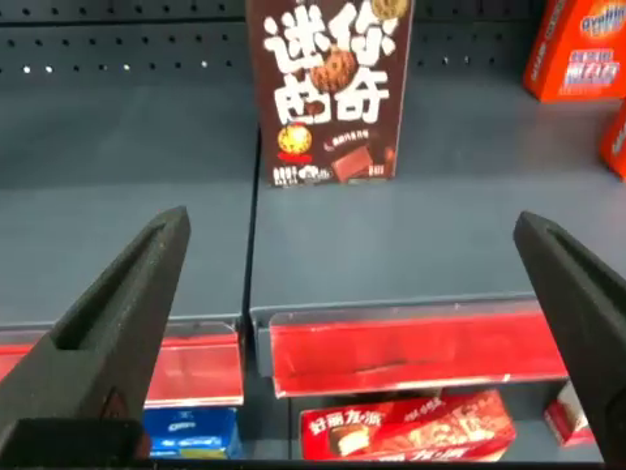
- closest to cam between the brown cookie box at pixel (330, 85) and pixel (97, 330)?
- Pixel (97, 330)
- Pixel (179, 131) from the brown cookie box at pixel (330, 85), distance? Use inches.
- Around 6 in
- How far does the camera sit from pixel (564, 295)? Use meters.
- Around 0.10 m
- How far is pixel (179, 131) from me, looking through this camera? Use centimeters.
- Around 36 cm
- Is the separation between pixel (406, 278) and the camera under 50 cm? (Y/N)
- Y
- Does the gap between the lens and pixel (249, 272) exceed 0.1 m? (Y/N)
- Y
